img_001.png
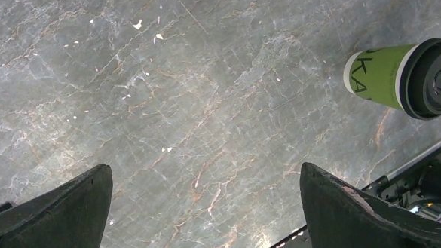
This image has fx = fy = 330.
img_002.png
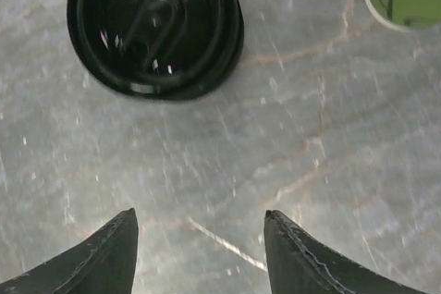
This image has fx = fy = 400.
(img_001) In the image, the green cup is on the right.
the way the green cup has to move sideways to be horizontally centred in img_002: left.
